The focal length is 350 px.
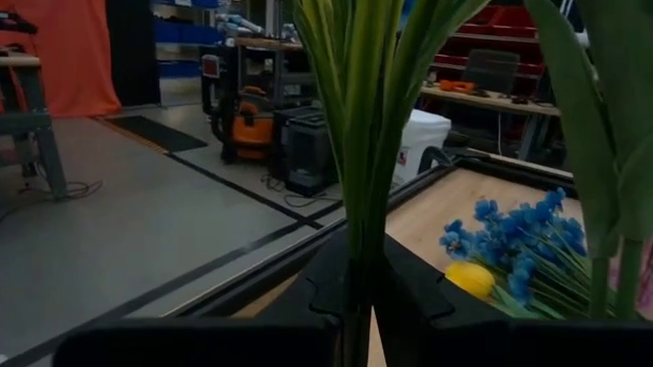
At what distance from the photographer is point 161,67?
15.265 ft

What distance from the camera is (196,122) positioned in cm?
394.8

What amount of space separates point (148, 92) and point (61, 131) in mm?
1182

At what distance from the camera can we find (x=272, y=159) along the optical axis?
2.69 metres

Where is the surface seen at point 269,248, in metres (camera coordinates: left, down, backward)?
(0.302, 0.344, -1.826)

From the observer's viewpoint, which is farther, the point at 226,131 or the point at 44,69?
the point at 44,69

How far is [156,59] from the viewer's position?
4314 millimetres

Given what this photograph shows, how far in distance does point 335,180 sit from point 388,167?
2.59 metres

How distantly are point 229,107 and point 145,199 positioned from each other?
1066mm

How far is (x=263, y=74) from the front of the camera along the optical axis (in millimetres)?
3570

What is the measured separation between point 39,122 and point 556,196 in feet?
8.10

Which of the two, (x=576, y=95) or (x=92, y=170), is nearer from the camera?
(x=576, y=95)

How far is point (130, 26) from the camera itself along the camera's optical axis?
3.98 metres

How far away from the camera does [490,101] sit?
2.51m

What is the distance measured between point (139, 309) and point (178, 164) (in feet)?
5.36

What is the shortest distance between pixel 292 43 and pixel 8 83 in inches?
87.39

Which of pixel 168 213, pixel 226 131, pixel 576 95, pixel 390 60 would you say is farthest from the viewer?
pixel 226 131

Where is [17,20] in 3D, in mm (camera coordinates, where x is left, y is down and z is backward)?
(1724, -907, -1975)

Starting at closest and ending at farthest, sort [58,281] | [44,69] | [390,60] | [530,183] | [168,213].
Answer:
[390,60] → [530,183] → [58,281] → [168,213] → [44,69]

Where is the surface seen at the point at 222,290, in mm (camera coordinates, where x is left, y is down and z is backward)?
(92, 94, -304)

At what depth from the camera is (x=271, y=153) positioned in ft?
8.86

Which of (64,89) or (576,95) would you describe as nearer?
(576,95)

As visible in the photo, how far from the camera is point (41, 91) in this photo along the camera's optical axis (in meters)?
1.91
